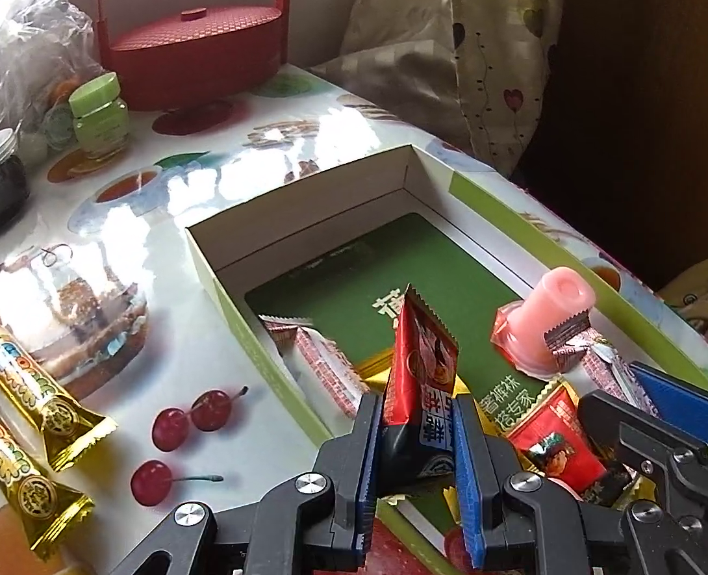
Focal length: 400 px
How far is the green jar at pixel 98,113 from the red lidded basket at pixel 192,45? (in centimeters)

Straight line: 11 cm.

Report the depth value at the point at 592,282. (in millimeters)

Approximately 175 mm.

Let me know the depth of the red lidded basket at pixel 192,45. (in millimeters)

Depth: 318 mm.

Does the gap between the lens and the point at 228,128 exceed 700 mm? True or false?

false

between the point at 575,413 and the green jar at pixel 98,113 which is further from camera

The green jar at pixel 98,113, by depth.

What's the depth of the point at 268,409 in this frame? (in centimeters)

Close to 16 cm.

